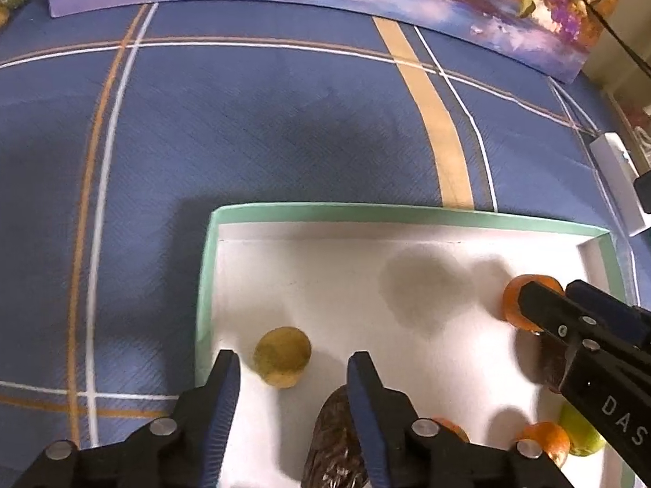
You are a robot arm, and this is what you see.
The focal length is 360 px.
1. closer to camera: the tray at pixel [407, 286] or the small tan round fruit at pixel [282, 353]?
the small tan round fruit
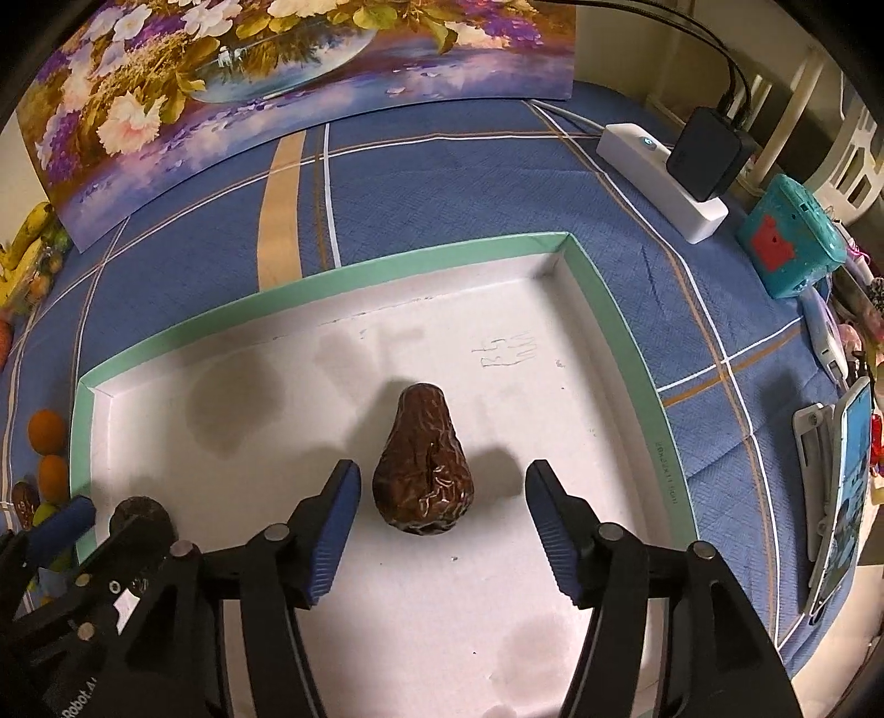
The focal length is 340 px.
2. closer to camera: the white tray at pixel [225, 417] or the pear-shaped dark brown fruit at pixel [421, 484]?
the pear-shaped dark brown fruit
